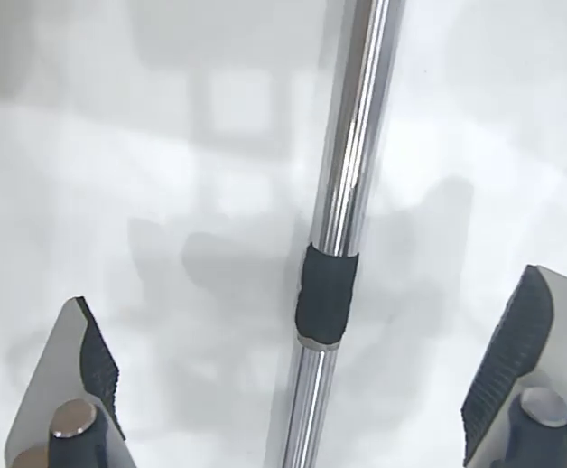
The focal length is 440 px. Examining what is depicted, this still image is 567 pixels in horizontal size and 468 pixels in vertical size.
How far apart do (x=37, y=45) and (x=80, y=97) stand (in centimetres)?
2.1

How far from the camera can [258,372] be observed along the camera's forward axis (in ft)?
0.585

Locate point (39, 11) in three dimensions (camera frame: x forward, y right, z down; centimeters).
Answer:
(14.4, -7.8, -7.0)

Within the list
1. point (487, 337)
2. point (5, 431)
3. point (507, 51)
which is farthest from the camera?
point (5, 431)

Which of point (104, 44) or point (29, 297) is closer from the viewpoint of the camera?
point (104, 44)

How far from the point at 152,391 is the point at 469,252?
14.1 centimetres

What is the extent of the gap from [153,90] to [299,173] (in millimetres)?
55

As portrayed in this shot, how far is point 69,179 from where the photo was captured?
0.162 meters

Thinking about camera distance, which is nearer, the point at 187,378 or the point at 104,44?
the point at 104,44

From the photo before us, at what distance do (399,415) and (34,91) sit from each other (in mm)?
183

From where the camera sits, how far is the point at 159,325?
0.177m

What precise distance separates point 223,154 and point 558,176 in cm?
11.6

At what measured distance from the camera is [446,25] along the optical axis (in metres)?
0.132

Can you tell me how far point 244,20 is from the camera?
0.454 ft

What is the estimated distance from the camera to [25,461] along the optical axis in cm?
7.4

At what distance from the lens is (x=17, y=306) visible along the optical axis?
0.181m

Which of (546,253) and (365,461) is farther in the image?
(365,461)

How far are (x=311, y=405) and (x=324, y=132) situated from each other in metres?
0.104

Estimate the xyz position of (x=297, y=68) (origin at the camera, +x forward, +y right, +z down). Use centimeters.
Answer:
(14.1, 0.4, -5.2)

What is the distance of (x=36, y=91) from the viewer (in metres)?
0.153

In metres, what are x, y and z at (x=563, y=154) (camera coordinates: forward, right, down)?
(0.140, 0.094, -0.026)

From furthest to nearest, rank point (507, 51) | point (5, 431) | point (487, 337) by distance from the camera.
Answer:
point (5, 431)
point (487, 337)
point (507, 51)

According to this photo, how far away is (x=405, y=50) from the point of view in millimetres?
136
